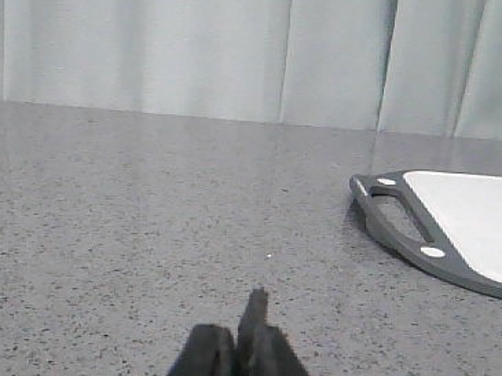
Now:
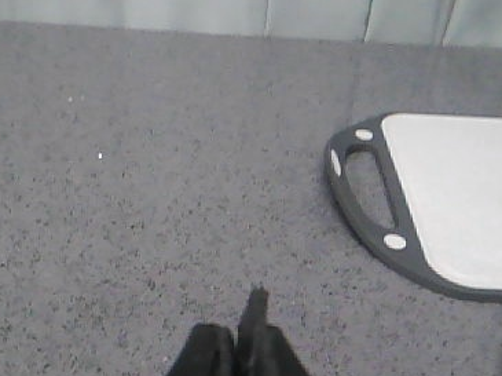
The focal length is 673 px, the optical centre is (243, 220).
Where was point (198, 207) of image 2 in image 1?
[217, 224]
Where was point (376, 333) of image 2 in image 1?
[422, 323]
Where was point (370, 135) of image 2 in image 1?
[393, 182]
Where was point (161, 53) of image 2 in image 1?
[178, 128]
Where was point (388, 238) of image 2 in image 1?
[425, 249]
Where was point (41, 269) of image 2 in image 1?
[46, 259]
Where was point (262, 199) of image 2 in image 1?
[284, 221]
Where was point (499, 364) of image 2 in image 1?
out of view
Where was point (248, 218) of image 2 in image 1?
[270, 234]
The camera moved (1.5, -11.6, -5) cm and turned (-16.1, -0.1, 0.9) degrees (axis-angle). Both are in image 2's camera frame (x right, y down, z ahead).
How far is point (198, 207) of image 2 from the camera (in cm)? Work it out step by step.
Match in image 1: (217, 224)
Lens distortion: small
Without the rotation = (217, 224) rotated by (16.1, 0.1, -0.9) degrees = (216, 31)
Shift in y = 31 - 207 = -176 px
Pixels from centre = 31 - 220 = -189 px
Depth = (focal length * move down - pixels from centre * move ahead) / shift = (673 * (-11.6) - (-189) * (-5)) / (-176) = (-7806.8 - 945) / (-176) = -8751.8 / (-176) = 49.7 cm
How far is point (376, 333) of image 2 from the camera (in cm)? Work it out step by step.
Match in image 1: (422, 323)
Lens distortion: small
Without the rotation = (422, 323) rotated by (16.1, 0.1, -0.9) degrees = (423, 130)
Shift in y = 130 - 333 = -203 px
Pixels from centre = 130 - 220 = -90 px
Depth = (focal length * move down - pixels from centre * move ahead) / shift = (673 * (-11.6) - (-90) * (-5)) / (-203) = (-7806.8 - 450) / (-203) = -8256.8 / (-203) = 40.7 cm
